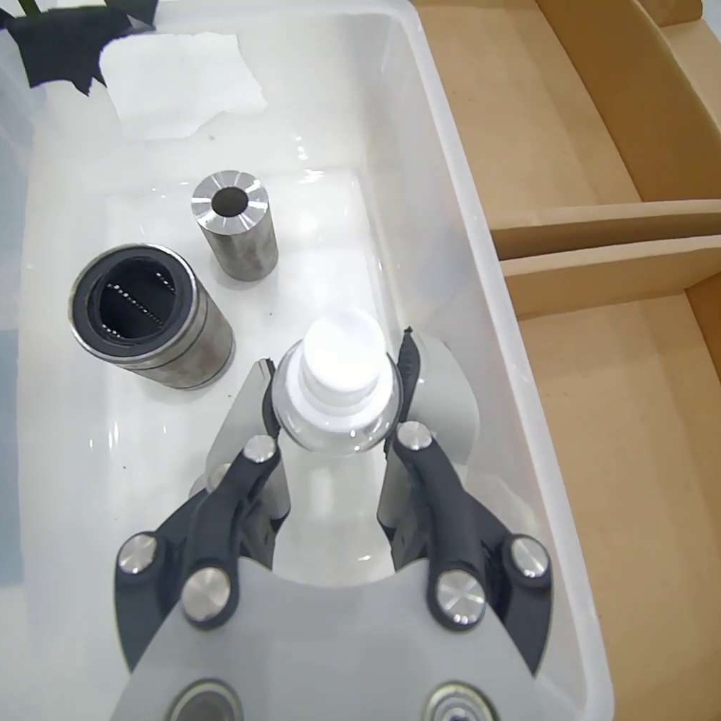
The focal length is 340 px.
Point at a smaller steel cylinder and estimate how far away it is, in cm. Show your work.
Location: (238, 223)
Edges: (207, 241), (270, 209)
Size in the image = sqrt((270 - 207)^2 + (241 - 209)^2) = 71 px
Physical size ≈ 3.7 cm
Depth = focal length * physical size / size in the image = 340 * 3.7 / 71 = 17.7 cm
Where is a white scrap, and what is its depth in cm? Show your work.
Location: (177, 84)
Edges: (166, 34), (198, 130)
Size in the image = sqrt((198 - 166)^2 + (130 - 34)^2) = 101 px
Physical size ≈ 4.7 cm
Depth = focal length * physical size / size in the image = 340 * 4.7 / 101 = 15.8 cm
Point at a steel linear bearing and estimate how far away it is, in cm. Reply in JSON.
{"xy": [151, 317], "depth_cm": 17.6}
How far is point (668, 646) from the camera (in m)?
0.174
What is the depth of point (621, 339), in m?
0.217
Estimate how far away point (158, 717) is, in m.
0.042
